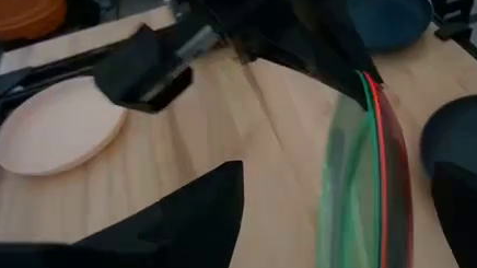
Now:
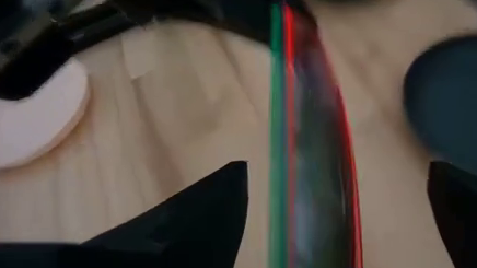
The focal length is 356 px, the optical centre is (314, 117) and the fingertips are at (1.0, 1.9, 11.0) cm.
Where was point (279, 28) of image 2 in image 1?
[368, 91]
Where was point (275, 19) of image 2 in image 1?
[364, 83]
